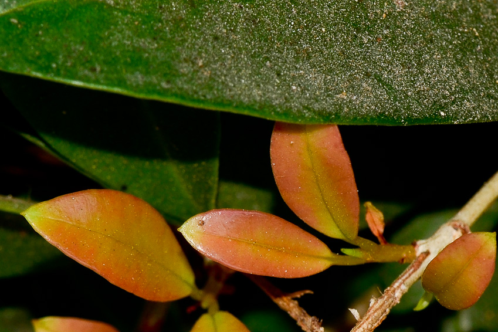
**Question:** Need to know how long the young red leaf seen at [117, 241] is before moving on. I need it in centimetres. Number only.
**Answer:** 3.1

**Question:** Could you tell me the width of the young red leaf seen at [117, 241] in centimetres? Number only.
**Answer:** 1.5

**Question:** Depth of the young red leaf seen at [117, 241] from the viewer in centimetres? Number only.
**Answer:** 15.9

